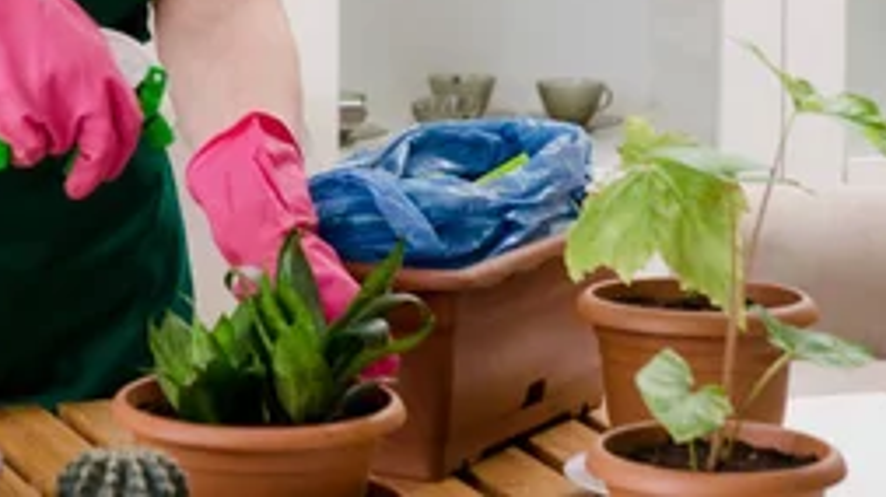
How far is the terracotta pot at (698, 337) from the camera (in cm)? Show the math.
Edges: (578, 313), (817, 309)
Actual size ≈ 12.6 cm
Size in the image = √((817 - 578)² + (313 - 309)²) = 239 px
Focal length ≈ 5010 px
Distance = focal length · actual size / size in the image = 5010 · 12.6 / 239 = 264.1 cm
